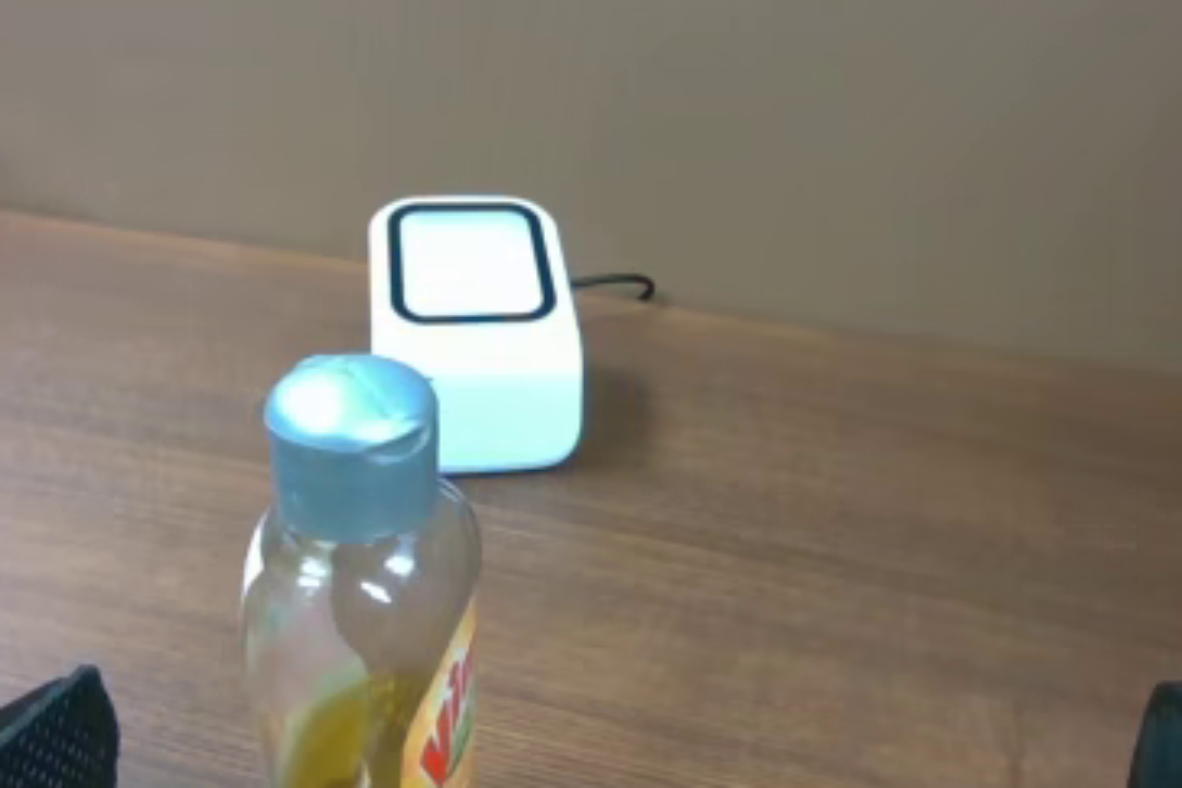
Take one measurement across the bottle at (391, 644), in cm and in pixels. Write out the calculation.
True size ≈ 4.3 cm
Opposite edges: (245, 648), (470, 643)
Size in the image = sqrt((470 - 245)^2 + (648 - 643)^2) = 225 px
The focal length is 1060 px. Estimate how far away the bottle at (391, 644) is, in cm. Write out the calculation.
Distance = focal length * true size / size in the image = 1060 * 4.3 / 225 = 20.3 cm
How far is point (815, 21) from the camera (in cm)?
56.1
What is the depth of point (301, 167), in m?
0.665
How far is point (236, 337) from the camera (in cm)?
57.1
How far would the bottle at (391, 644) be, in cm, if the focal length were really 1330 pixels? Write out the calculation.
Distance = focal length * true size / size in the image = 1330 * 4.3 / 225 = 25.4 cm
